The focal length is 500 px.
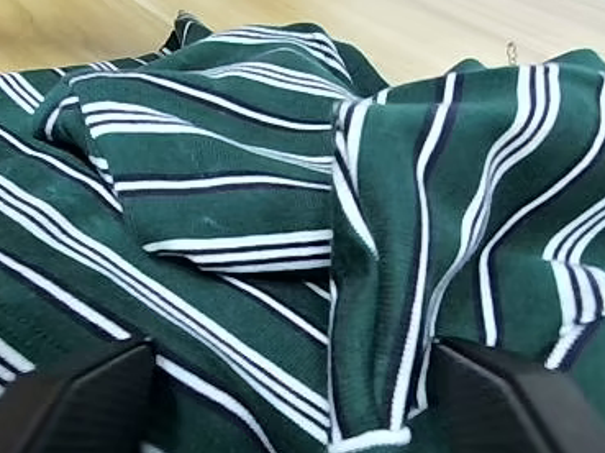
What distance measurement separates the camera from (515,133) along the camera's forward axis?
0.400 ft

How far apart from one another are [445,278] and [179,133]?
0.079 m

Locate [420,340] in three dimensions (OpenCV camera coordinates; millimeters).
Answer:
(24, 23, 98)

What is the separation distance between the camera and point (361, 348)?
0.098m

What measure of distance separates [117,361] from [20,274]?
0.169ft

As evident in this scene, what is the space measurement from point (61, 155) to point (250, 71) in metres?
0.063

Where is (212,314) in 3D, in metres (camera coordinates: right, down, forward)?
(-0.021, 0.020, 0.111)

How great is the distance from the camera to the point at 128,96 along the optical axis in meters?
0.145

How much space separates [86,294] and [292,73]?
0.326ft

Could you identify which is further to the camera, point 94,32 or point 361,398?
point 94,32

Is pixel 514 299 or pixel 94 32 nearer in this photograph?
pixel 514 299

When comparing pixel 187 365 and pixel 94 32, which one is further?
pixel 94 32

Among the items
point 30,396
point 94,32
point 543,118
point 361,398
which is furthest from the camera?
point 94,32

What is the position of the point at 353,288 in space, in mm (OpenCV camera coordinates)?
(11, 13, 106)

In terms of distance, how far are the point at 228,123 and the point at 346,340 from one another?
7.6 centimetres

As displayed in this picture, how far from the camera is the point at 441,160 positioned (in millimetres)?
117

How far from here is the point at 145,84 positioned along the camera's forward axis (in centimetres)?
14.9

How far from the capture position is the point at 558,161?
4.91 inches

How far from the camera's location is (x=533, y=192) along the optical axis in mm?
124

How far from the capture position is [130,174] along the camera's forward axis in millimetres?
129

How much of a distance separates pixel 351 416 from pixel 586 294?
60mm

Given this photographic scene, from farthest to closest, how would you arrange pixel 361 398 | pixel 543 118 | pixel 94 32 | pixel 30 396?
pixel 94 32 > pixel 543 118 > pixel 361 398 > pixel 30 396

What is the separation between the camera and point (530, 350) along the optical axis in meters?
0.103
